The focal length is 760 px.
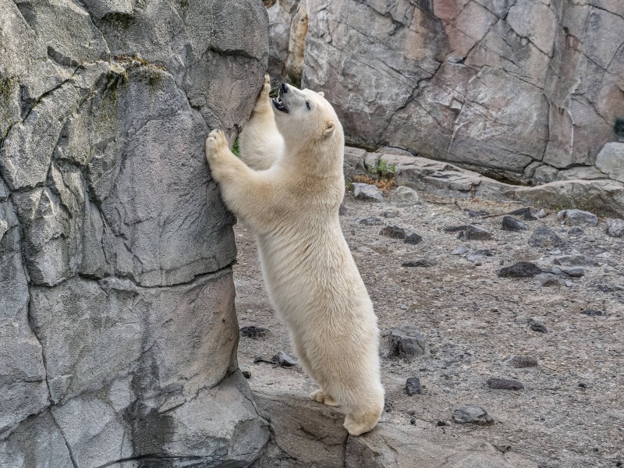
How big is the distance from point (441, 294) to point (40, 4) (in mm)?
4964

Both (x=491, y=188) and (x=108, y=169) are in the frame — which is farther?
(x=491, y=188)

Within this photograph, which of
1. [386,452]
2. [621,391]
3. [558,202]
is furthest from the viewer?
[558,202]

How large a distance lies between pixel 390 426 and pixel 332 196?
1.46m

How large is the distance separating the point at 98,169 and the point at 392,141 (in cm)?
914

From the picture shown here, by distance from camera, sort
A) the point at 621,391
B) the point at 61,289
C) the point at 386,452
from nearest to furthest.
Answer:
1. the point at 61,289
2. the point at 386,452
3. the point at 621,391

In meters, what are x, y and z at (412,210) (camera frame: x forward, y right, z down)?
(10.11, 1.33, -0.31)

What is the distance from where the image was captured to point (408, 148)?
12.3 metres

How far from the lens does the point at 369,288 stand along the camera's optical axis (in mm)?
7420

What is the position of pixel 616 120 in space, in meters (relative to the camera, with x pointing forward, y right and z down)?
(11.05, 4.43, -1.65)

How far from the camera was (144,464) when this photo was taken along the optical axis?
412 cm

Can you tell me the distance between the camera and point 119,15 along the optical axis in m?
3.53

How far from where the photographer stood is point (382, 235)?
8.95m

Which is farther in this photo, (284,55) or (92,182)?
(284,55)

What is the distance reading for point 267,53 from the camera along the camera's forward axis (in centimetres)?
438

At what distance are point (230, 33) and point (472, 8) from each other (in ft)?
27.5

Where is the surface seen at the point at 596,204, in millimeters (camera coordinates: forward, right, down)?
(10176, 3804, -391)

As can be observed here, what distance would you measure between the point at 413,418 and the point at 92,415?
2.09 meters

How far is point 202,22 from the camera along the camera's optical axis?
3.89 metres

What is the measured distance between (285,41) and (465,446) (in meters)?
10.8

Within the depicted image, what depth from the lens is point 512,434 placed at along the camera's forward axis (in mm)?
4754

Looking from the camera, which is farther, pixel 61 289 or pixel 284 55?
pixel 284 55

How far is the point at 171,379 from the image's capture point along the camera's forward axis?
413cm
